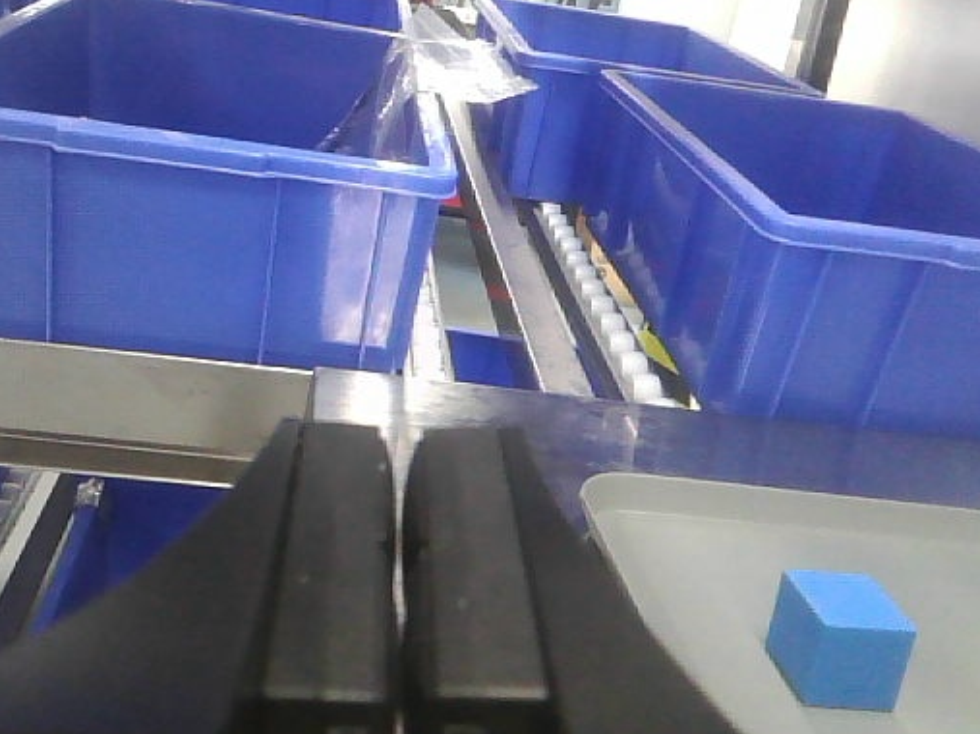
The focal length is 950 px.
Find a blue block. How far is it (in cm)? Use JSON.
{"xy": [837, 634], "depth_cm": 34.9}
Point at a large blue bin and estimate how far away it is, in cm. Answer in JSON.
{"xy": [113, 182], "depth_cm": 57.5}
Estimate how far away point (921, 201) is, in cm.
98.6
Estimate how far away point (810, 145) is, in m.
1.049
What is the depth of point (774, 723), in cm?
34.7
